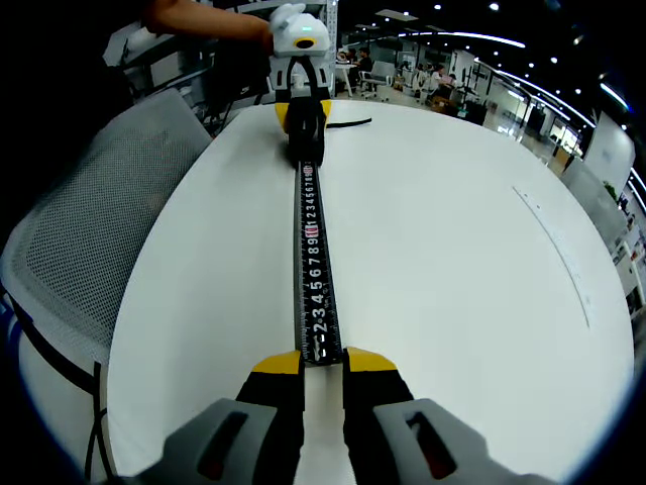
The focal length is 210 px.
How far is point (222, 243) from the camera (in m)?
0.183
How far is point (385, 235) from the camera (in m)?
0.191
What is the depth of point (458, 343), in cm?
12.8
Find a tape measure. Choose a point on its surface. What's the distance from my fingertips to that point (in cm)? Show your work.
Where the fingertips would meet: pixel (333, 348), depth ≈ 12.5 cm
Tape measure: pixel (321, 349), depth ≈ 11.1 cm
Ahead = object depth - fingertip depth = 11.1 - 12.5 = -1.4 cm
Right of the fingertips ≈ -0.7 cm
Down from the fingertips ≈ -0.6 cm
Total distance = sqrt(ahead^2 + right^2 + down^2) = sqrt((-1.4)^2 + (-0.7)^2 + (-0.6)^2) = 1.7 cm
